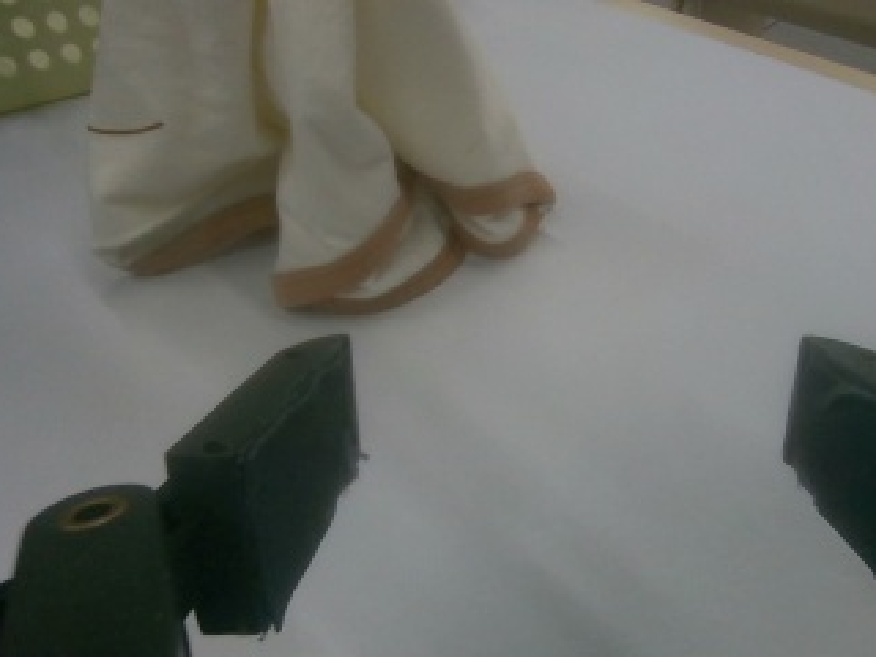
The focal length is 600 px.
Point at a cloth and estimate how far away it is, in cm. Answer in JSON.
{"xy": [280, 151], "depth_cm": 20.1}
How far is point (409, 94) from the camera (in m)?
0.194
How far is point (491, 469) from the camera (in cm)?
17.3
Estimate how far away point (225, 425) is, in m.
0.071
